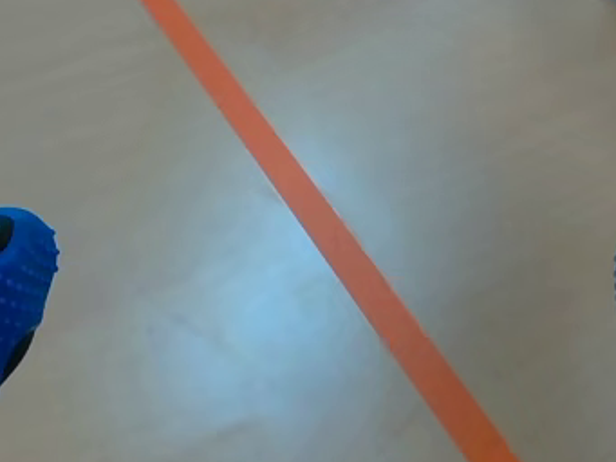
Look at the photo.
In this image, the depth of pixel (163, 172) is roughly 35.9cm.
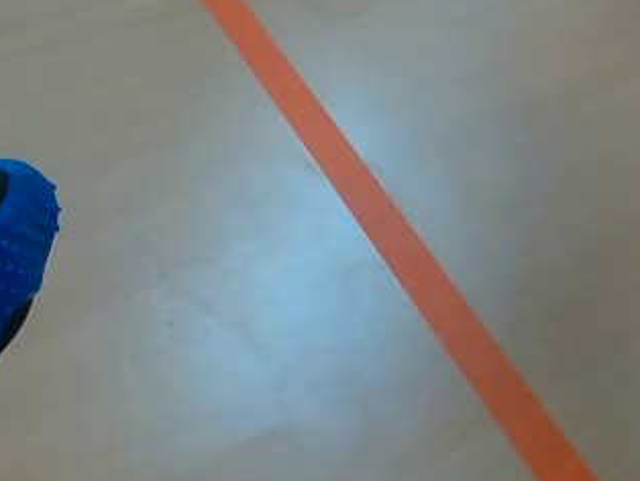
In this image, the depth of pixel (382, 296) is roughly 32.7cm.
